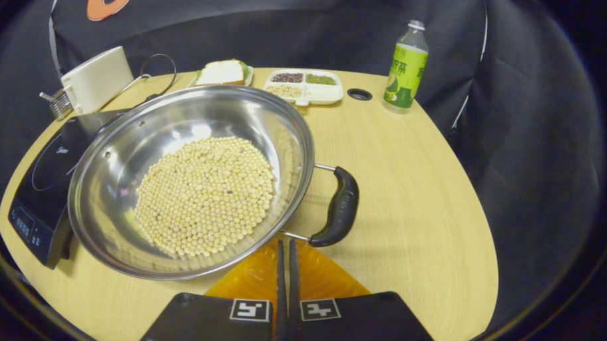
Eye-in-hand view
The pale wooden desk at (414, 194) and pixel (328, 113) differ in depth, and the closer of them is the pale wooden desk at (414, 194).
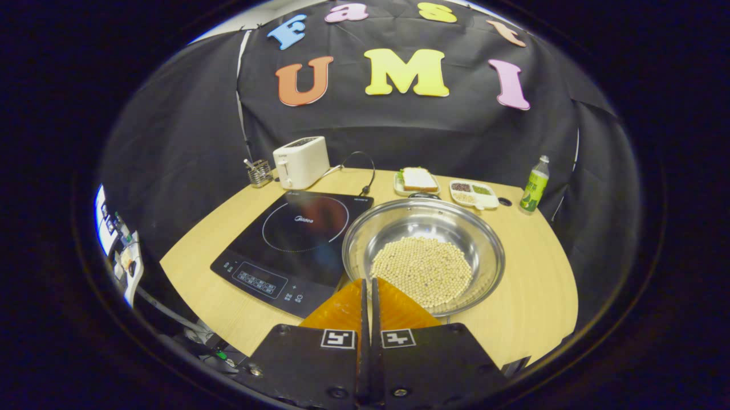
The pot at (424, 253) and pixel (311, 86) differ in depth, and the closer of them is the pot at (424, 253).
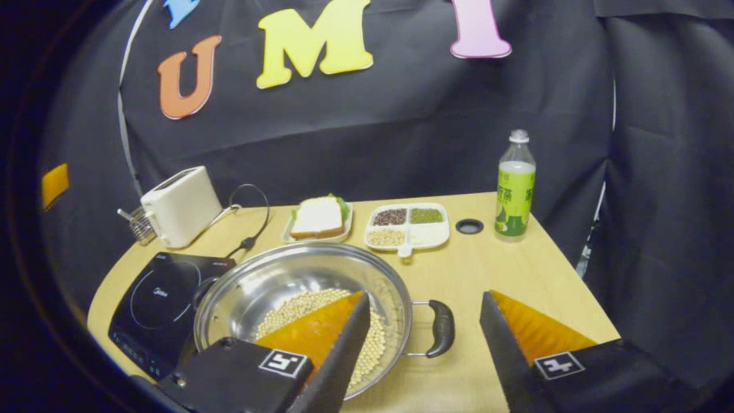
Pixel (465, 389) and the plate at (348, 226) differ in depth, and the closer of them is pixel (465, 389).
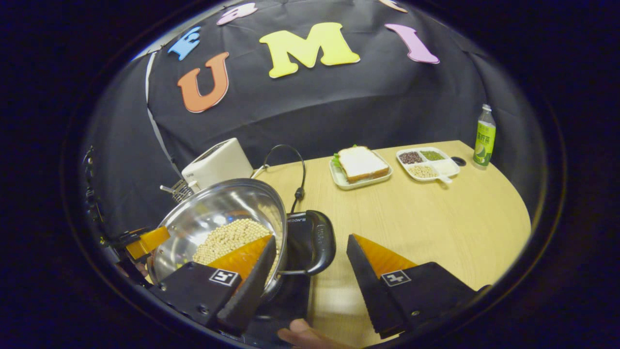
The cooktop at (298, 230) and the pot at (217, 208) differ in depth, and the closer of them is the cooktop.
